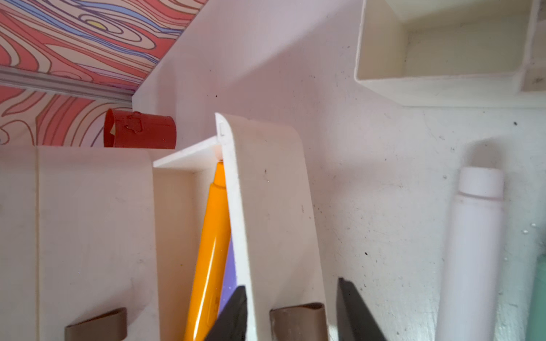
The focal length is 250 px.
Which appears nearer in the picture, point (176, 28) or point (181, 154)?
point (181, 154)

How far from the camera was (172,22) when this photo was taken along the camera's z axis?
0.541 metres

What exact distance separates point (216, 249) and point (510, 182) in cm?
25.2

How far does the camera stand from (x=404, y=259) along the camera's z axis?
22.0cm

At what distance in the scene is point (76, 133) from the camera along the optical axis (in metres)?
0.744

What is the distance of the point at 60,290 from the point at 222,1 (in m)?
0.432

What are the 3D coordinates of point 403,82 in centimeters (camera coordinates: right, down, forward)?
(8.2, -5.2, 14.6)

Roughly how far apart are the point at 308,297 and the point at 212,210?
119mm

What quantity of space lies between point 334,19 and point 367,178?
0.171 m

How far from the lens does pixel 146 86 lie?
685 millimetres

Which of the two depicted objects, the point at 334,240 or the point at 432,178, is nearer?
the point at 432,178

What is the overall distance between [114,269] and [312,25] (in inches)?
12.23

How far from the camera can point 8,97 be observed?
653 millimetres

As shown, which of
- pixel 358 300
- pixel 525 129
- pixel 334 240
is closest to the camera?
pixel 358 300

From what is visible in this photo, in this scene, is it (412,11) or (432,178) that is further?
(432,178)

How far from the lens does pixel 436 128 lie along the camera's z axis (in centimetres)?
19.8

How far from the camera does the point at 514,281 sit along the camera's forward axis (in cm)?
16.8

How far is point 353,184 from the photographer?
0.255 metres

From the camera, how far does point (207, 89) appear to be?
46.4 centimetres

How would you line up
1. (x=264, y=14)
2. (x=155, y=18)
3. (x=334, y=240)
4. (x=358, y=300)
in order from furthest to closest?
(x=155, y=18)
(x=264, y=14)
(x=334, y=240)
(x=358, y=300)

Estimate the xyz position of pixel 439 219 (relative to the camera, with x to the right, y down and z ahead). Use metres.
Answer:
(0.142, 0.039, 0.199)

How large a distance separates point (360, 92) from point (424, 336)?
0.720ft

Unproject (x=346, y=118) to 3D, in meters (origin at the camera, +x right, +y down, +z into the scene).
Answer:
(0.081, -0.054, 0.260)
